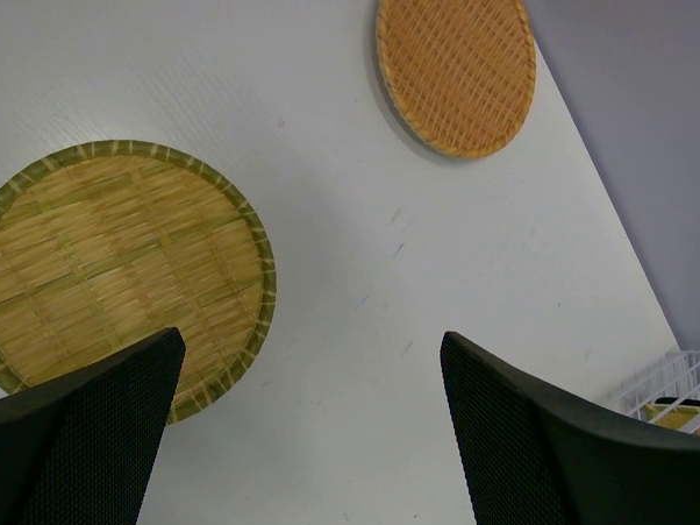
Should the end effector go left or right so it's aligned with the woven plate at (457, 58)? right
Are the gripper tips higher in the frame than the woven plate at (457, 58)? no
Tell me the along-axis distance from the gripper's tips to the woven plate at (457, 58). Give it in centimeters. 32.4
